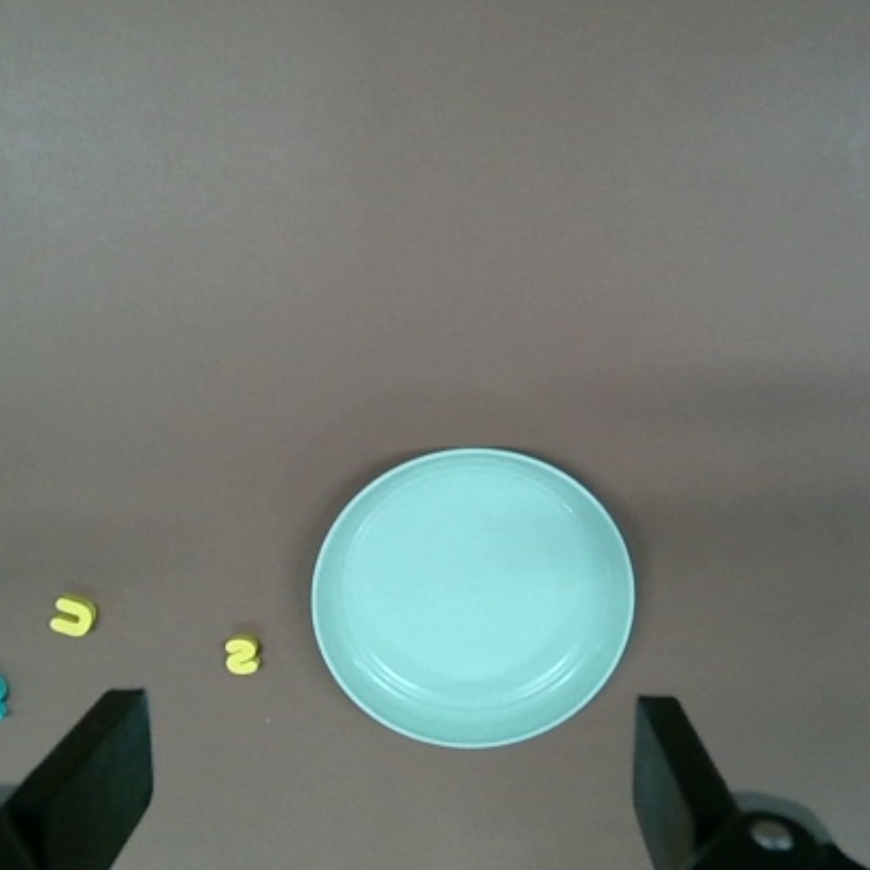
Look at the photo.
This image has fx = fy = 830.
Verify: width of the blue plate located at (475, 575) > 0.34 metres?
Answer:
no
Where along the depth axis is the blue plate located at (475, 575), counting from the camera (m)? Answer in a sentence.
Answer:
The camera is 0.521 metres from the blue plate located at (475, 575).
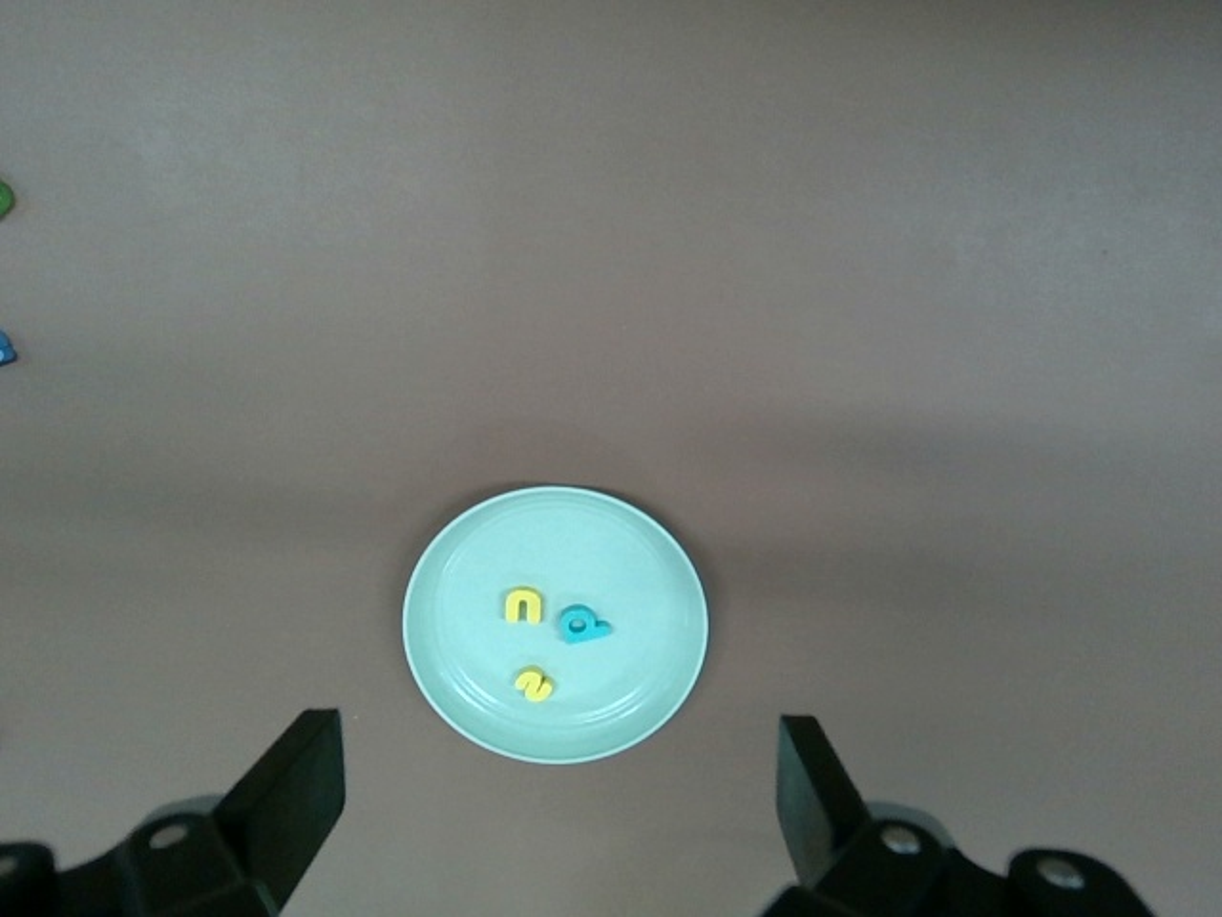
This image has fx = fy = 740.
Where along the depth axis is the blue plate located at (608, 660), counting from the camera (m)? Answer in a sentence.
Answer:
The camera is 0.507 metres from the blue plate located at (608, 660).
